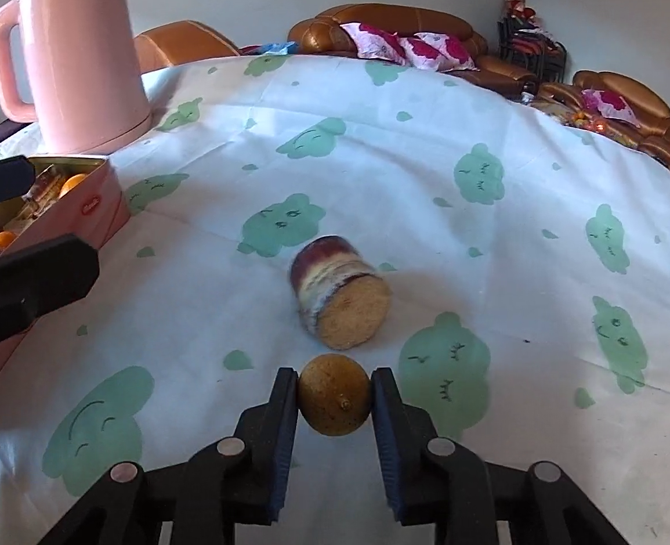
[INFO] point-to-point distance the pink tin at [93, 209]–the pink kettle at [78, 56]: 20.6 cm
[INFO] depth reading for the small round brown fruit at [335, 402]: 10.4 cm
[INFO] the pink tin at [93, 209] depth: 18.7 cm
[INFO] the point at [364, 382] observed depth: 10.9 cm
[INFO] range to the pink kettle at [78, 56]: 23.3 cm
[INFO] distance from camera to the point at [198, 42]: 105.6 cm
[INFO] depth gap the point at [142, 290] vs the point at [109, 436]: 5.9 cm
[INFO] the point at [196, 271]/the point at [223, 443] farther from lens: The point at [196, 271]
